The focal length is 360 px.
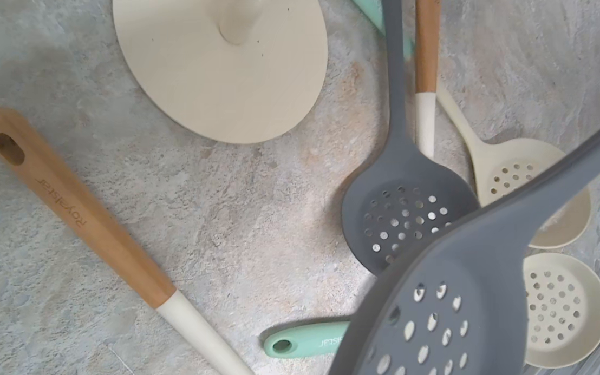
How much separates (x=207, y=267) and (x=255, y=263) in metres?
0.032

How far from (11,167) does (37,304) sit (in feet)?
0.228

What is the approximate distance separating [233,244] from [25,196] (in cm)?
11.4

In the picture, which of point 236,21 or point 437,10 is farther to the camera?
point 437,10

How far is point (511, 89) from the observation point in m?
0.364

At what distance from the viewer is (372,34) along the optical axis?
0.985 feet

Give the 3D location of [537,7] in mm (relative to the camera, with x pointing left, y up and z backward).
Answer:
(-253, 177, -384)

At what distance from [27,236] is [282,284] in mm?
149

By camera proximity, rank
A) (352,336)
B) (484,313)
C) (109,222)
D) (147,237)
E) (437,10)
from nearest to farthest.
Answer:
(352,336) → (484,313) → (109,222) → (147,237) → (437,10)

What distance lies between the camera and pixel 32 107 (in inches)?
8.31

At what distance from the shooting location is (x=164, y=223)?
0.761ft

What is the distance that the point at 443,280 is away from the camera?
4.29 inches

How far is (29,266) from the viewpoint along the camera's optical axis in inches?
8.05

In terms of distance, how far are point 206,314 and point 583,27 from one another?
1.636ft

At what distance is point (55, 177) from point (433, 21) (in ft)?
0.887

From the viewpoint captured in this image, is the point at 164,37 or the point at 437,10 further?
the point at 437,10

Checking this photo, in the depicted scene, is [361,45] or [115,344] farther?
[361,45]

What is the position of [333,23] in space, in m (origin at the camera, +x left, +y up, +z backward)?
(-0.026, 0.116, -0.287)

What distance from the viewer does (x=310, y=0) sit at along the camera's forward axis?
10.93 inches

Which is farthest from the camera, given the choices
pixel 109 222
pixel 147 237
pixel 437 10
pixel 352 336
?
pixel 437 10

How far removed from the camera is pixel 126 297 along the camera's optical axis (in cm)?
22.1

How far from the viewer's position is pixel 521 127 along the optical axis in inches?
14.45

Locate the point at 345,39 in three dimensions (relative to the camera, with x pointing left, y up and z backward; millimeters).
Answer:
(-36, 106, -290)
